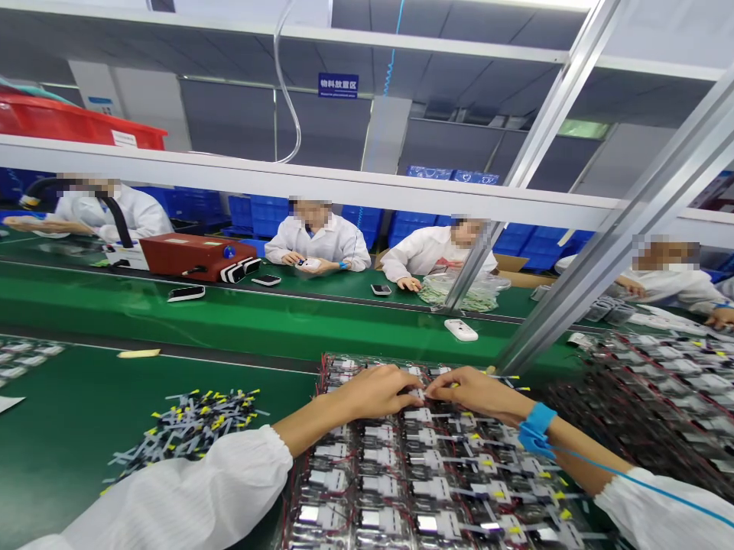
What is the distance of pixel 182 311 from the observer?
941 millimetres

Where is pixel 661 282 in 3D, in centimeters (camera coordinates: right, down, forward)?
(158.0, 5.6, 134.3)

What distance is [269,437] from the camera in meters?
0.237

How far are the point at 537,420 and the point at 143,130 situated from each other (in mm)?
865

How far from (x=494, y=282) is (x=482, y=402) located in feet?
2.230

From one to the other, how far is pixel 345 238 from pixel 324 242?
102mm

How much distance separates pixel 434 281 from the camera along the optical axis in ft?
3.190

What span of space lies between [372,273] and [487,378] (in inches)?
32.31

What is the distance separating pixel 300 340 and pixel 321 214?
72.3 cm

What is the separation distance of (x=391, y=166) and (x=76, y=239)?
13.059 feet

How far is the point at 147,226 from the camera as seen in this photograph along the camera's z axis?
3.502 feet

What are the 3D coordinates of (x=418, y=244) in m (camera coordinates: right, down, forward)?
(0.228, -0.179, 1.080)

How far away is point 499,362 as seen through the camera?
0.479m

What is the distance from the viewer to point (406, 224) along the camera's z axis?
330.4 centimetres

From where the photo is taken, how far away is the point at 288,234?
1117mm

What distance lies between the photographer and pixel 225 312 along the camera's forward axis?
2.760 ft

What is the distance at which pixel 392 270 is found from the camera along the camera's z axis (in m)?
1.057

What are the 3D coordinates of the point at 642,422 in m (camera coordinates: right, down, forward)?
(0.384, 0.272, 0.342)
